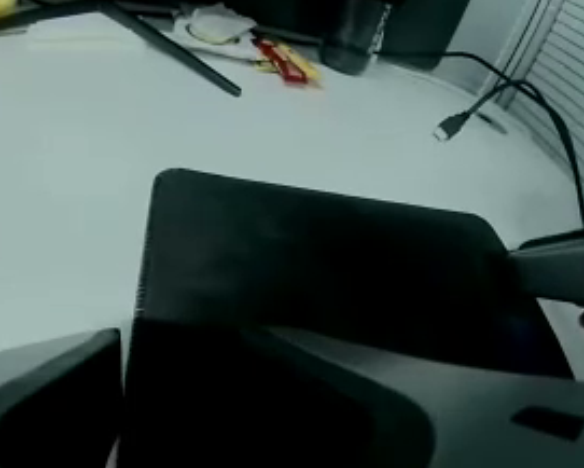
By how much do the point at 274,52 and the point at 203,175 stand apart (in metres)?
0.223

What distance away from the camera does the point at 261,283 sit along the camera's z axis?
14.8 centimetres

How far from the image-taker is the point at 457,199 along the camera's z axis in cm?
28.9

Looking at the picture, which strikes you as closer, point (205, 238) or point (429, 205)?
point (205, 238)

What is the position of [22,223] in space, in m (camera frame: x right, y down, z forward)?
(-0.120, 0.000, 0.115)

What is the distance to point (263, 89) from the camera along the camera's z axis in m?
0.290

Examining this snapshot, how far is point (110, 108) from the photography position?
0.619 feet

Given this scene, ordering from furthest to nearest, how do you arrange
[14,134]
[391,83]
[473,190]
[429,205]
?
[391,83] > [473,190] > [429,205] > [14,134]

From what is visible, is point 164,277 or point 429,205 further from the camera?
point 429,205

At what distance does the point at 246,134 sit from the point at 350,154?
0.088 m

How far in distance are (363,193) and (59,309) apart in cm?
20.0

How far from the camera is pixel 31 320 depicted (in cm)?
9.6

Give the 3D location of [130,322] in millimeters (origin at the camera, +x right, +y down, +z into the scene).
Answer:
(-60, 36, 115)

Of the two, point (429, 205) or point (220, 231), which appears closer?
point (220, 231)

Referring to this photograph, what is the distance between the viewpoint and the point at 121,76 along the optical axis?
8.59 inches

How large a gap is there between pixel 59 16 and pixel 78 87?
156mm

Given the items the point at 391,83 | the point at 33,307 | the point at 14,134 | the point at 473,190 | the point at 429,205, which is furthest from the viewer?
the point at 391,83

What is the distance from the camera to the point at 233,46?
0.980 ft

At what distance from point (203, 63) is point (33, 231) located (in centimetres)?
21.6

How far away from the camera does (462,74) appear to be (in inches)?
24.18

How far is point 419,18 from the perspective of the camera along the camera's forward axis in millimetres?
447

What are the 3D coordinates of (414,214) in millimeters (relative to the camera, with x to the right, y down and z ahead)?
(86, -12, 236)

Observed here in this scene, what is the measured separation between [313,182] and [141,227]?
120 millimetres
